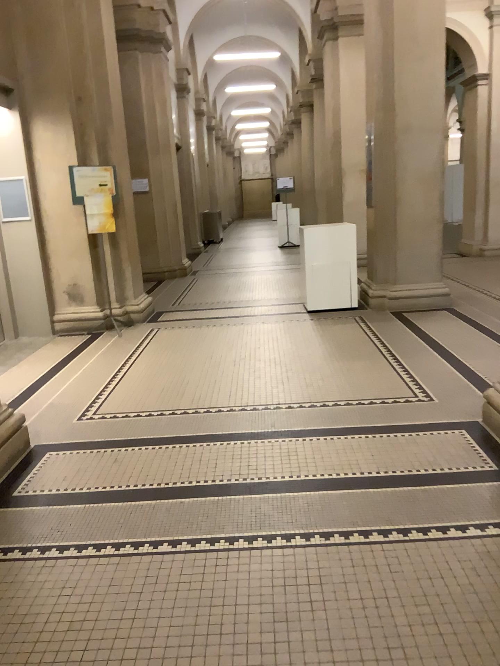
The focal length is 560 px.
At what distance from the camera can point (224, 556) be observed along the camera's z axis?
2205 mm

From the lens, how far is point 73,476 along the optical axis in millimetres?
2949

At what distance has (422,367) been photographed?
4.35 metres

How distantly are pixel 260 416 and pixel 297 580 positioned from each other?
160 cm

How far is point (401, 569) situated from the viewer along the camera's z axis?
2.08m

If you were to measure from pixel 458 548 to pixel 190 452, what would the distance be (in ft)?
5.00

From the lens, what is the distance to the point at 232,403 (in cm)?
388

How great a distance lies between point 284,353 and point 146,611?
3.12 meters

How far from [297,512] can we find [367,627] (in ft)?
2.26

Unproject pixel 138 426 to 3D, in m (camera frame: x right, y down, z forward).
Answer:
(-0.72, 0.61, 3.57)

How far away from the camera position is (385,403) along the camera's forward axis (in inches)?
146

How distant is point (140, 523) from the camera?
2.47m

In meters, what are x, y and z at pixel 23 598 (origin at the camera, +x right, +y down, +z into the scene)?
(-0.84, 0.99, 2.07)

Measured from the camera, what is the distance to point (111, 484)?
2826 millimetres

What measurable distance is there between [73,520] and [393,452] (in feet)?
5.44

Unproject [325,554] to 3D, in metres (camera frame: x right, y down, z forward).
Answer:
(0.29, 0.88, 2.19)

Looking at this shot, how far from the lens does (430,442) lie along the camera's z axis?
3.09 m
